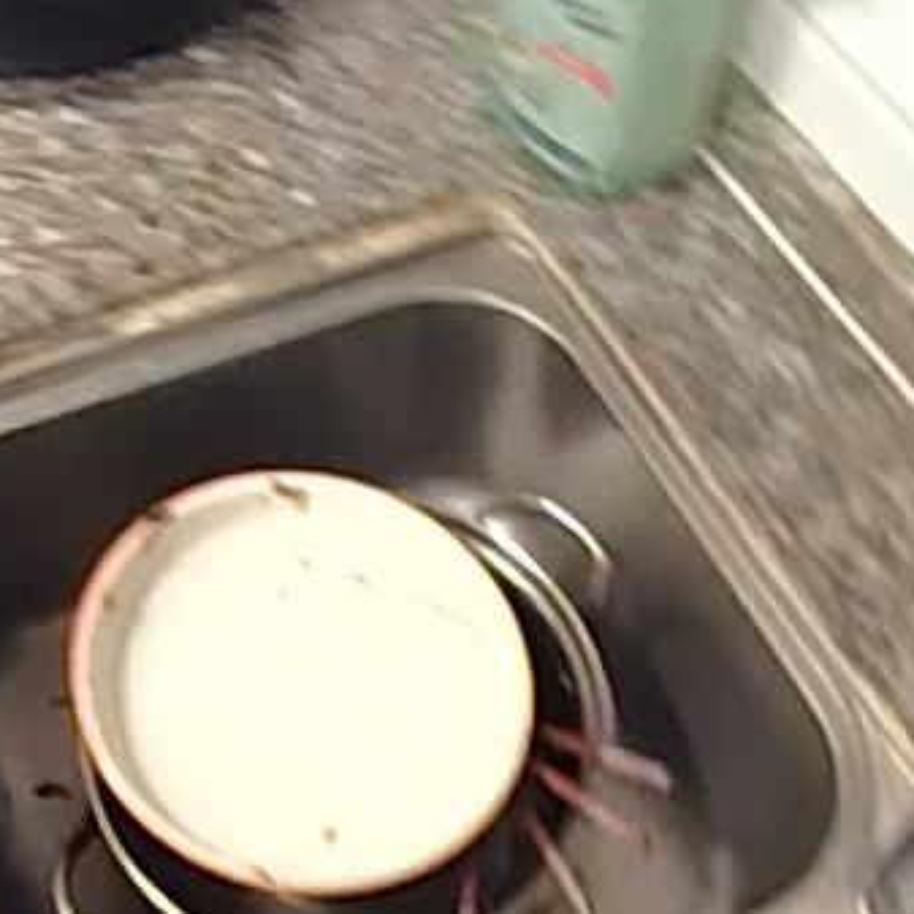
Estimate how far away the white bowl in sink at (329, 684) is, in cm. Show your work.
Edges: (68, 684), (535, 684)
True size ~ 20.9 cm
Apparent size = 535 - 68 = 467 px
Focal length ~ 1590 px
Distance = focal length * true size / apparent size = 1590 * 20.9 / 467 = 71.2 cm
